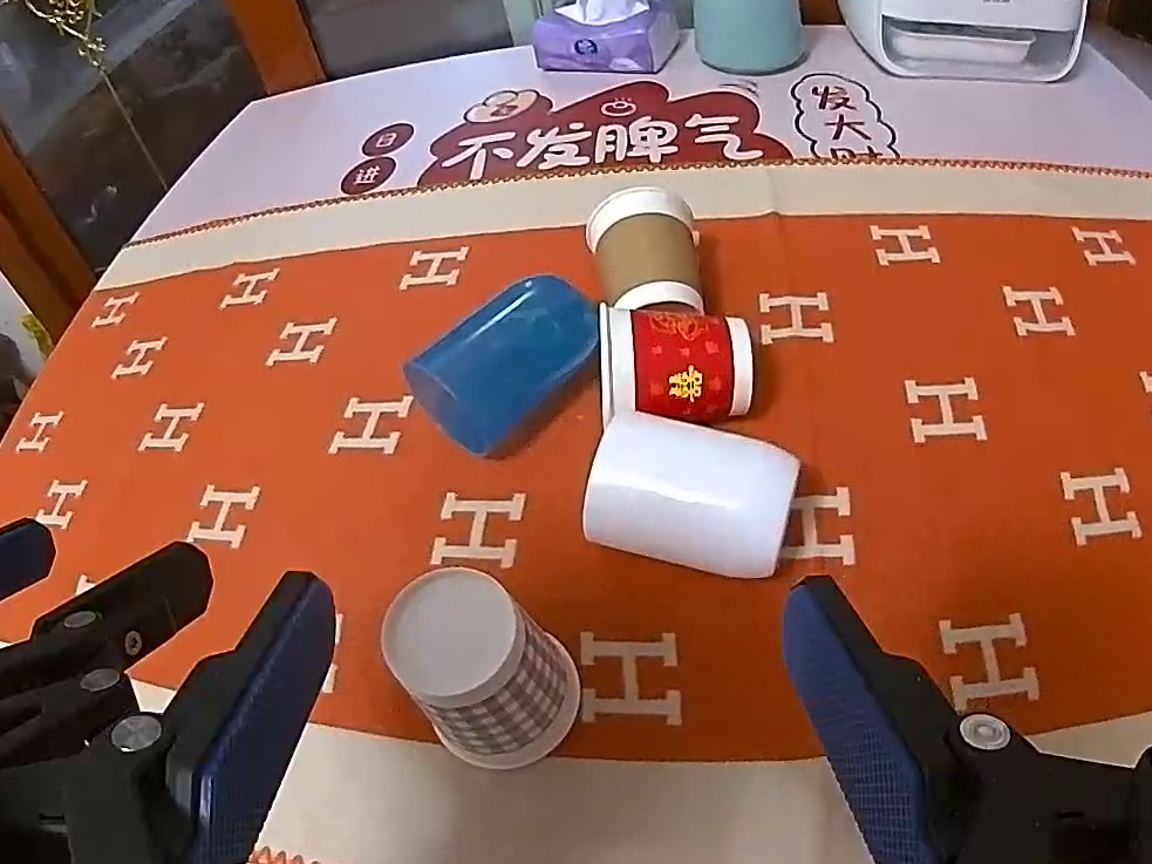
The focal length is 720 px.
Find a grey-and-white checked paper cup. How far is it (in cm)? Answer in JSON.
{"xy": [497, 687], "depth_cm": 25.6}
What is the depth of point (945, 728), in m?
0.079
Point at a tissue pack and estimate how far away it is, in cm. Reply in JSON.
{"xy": [614, 26], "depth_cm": 69.0}
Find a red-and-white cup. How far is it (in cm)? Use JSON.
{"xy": [673, 365], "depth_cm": 37.0}
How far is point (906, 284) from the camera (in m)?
0.449
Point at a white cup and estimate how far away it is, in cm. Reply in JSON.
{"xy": [673, 491], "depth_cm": 32.4}
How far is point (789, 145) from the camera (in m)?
0.580
